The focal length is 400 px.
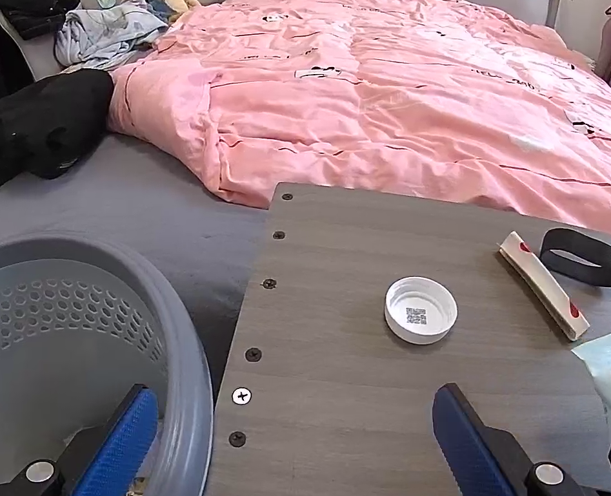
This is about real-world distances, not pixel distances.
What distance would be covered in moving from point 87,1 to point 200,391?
184.1 centimetres

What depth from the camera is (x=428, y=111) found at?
0.597 m

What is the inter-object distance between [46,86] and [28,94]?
0.047 meters

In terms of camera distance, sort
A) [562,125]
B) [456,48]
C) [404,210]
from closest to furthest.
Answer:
[404,210] < [562,125] < [456,48]

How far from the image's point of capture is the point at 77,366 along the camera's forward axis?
0.286 meters

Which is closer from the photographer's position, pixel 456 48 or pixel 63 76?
pixel 63 76

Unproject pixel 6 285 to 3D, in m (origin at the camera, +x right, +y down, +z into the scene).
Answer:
(-0.224, 0.021, 0.235)

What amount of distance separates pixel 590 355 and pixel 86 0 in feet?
6.328

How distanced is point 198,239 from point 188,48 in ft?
2.615

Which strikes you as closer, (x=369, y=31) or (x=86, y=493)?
(x=86, y=493)

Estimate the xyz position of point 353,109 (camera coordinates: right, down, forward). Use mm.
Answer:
(81, -234, 635)

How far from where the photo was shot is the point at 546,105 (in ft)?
2.344

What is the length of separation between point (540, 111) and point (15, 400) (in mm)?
955

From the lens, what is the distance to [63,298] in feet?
0.835

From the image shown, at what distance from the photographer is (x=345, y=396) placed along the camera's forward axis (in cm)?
18.0

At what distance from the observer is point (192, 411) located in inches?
5.83

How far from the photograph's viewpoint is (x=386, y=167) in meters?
0.494

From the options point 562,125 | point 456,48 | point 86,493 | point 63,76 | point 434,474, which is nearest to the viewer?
point 86,493

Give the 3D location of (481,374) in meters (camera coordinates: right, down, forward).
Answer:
(0.094, 0.065, 0.188)

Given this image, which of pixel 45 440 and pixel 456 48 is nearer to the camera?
pixel 45 440

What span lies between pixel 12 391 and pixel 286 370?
0.269 meters

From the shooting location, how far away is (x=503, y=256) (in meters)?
0.251

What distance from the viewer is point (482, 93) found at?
27.70 inches
